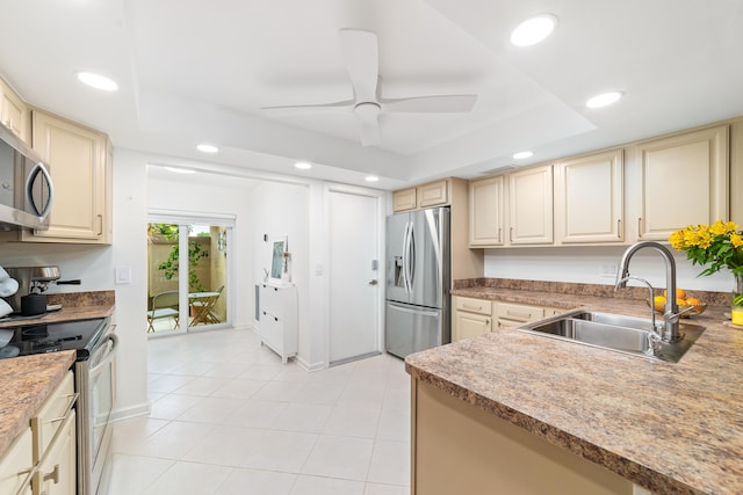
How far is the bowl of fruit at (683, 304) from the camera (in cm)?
178.8
